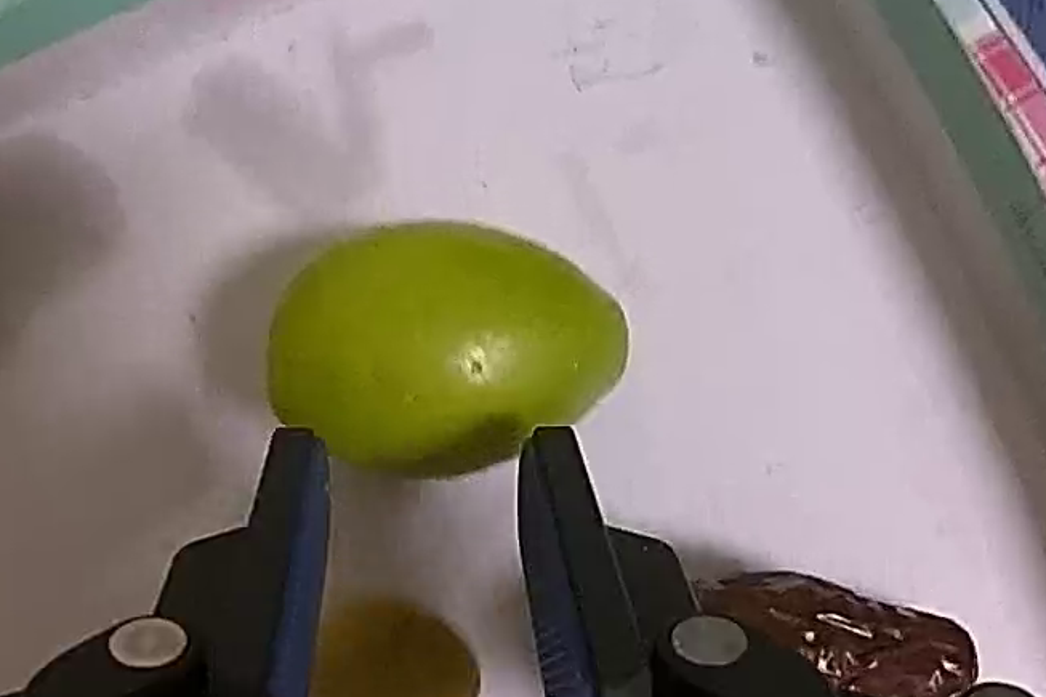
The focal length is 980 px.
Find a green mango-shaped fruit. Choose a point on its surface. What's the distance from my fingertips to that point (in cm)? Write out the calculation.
Where the fingertips would meet: pixel (420, 475), depth ≈ 12.9 cm
Green mango-shaped fruit: pixel (444, 366), depth ≈ 13.2 cm
Ahead = object depth − fingertip depth = 13.2 − 12.9 = 0.3 cm
Right of the fingertips ≈ 0.3 cm
Down from the fingertips ≈ -1.5 cm
Distance = √(ahead² + right² + down²) = √(0.3² + 0.3² + (-1.5)²) = 1.6 cm
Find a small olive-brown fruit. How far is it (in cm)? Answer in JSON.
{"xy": [394, 667], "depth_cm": 13.4}
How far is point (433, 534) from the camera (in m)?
0.154
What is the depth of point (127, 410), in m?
0.172
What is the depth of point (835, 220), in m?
0.161
